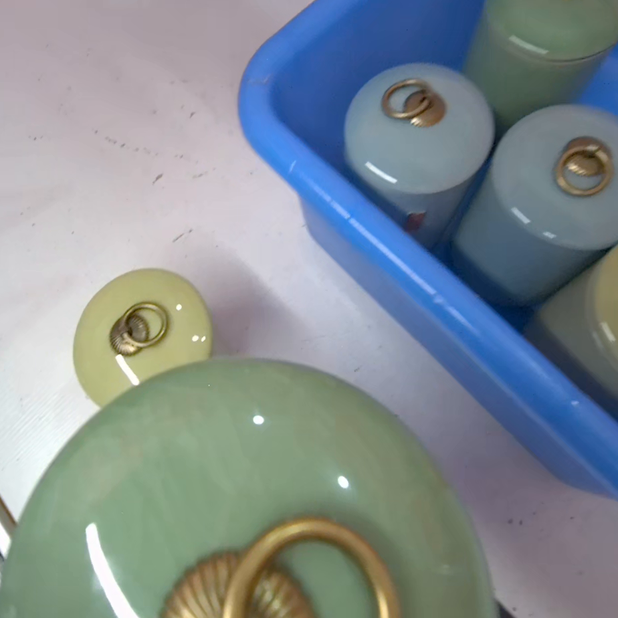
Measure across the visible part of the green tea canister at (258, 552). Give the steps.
True size ≈ 7.2 cm
Edges: (9, 552), (483, 552)
Apparent size = 483 - 9 = 474 px
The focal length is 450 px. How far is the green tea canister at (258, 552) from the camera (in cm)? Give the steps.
Depth = focal length × true size / apparent size = 450 × 7.2 / 474 = 6.8 cm
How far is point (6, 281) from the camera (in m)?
0.37
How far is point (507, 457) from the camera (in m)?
0.29
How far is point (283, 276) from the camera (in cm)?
33.9
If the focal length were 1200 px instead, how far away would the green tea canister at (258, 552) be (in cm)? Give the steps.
Depth = focal length × true size / apparent size = 1200 × 7.2 / 474 = 18.2 cm
